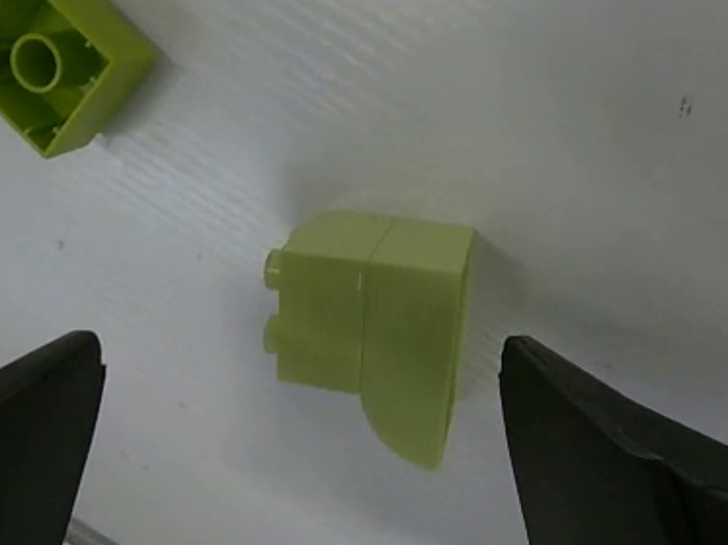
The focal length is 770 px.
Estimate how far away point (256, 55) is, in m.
0.182
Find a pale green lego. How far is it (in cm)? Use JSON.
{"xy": [373, 286], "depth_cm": 15.9}
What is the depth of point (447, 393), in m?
0.162
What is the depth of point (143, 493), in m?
0.234
